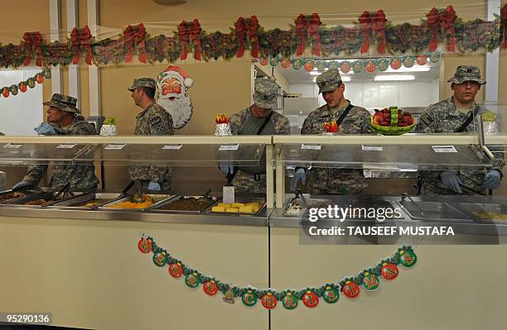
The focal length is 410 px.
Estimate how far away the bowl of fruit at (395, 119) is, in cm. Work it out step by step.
Edge pixels: (370, 121), (414, 121)
Physical size ≈ 23.2 cm
Size in pixels = 414 − 370 = 44 px
Distance = focal length × physical size ÷ size in pixels = 410 × 23.2 ÷ 44 = 216.2 cm
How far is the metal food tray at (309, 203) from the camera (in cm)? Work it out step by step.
Edge pixels: (285, 206), (329, 205)
Physical size ≈ 25.6 cm
Size in pixels = √((329 − 285)² + (206 − 205)²) = 44 px
Distance = focal length × physical size ÷ size in pixels = 410 × 25.6 ÷ 44 = 238.5 cm
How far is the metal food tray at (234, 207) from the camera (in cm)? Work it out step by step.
Edge pixels: (207, 209), (265, 205)
Physical size ≈ 36.6 cm
Size in pixels = √((265 − 207)² + (209 − 205)²) = 58 px
Distance = focal length × physical size ÷ size in pixels = 410 × 36.6 ÷ 58 = 258.7 cm
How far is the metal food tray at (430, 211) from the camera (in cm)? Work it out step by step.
Edge pixels: (406, 212), (467, 216)
Physical size ≈ 34.0 cm
Size in pixels = √((467 − 406)² + (216 − 212)²) = 61 px
Distance = focal length × physical size ÷ size in pixels = 410 × 34.0 ÷ 61 = 228.5 cm
